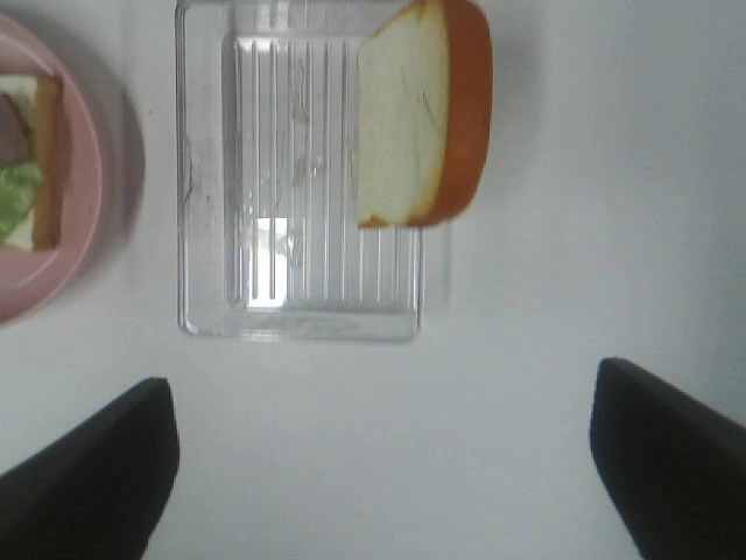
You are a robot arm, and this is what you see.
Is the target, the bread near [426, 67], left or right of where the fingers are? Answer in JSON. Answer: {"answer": "right"}
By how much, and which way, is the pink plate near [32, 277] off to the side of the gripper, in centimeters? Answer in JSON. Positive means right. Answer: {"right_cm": -21.0}
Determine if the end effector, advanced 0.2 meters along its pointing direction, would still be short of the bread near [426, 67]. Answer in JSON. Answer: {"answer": false}
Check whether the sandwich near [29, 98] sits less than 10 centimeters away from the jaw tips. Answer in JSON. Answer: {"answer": false}
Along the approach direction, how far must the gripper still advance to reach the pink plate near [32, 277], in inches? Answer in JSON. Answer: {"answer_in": 9.7}
